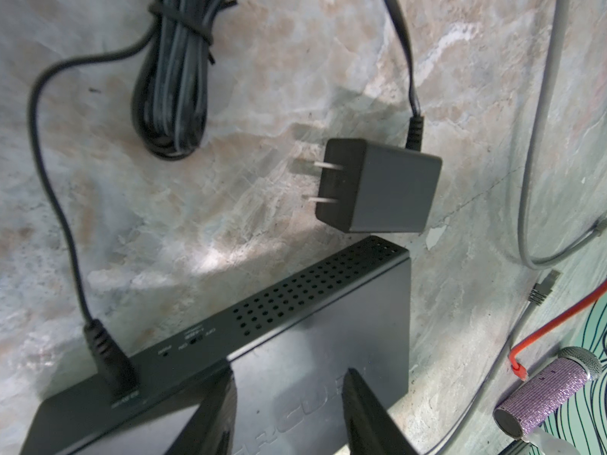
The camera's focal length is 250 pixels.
### So how far away from us is the power lead at (114, 366) in this picture? Roughly is fine.
That's 3 inches.

### So how far away from us is the spot at pixel (292, 279) in this picture? Roughly is fine.
That's 5 inches.

### So how far away from us is the spot at pixel (571, 388) in this picture? Roughly is fine.
That's 16 inches.

### So how far away from us is the spot at pixel (444, 80) in this picture? Roughly is fine.
That's 6 inches.

### So how far away from us is the black power adapter at (382, 185) in this picture? Roughly is fine.
That's 4 inches.

